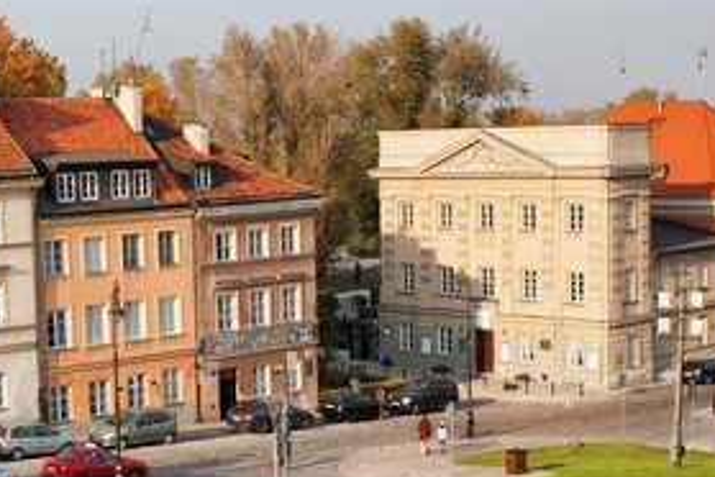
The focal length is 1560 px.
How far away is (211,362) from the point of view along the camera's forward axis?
6261 cm

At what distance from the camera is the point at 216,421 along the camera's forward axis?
6260 centimetres

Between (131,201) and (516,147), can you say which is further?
(516,147)

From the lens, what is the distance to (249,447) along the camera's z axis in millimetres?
55911

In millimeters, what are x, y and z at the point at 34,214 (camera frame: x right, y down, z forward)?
(-11917, -927, 57120)

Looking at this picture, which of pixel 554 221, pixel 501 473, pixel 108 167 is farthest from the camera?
pixel 554 221

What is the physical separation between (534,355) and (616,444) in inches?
712

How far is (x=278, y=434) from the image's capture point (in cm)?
3639

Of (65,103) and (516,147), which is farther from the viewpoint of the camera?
(516,147)

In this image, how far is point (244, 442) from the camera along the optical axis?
187 ft

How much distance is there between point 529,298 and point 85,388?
24277mm

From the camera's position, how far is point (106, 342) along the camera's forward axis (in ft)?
195

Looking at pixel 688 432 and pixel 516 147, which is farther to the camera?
pixel 516 147

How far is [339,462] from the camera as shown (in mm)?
52829

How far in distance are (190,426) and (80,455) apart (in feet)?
43.9

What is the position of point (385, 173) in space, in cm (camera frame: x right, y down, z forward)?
(138, -327, 7930)

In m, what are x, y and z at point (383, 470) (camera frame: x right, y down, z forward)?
(0.84, 7.53, 50.77)

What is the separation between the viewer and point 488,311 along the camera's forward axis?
7551 cm

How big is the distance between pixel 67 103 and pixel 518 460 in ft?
80.8

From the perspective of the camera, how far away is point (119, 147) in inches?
2409

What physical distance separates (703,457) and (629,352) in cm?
2039

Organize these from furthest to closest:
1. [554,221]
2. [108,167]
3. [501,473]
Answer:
[554,221]
[108,167]
[501,473]

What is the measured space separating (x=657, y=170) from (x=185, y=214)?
78.3 feet
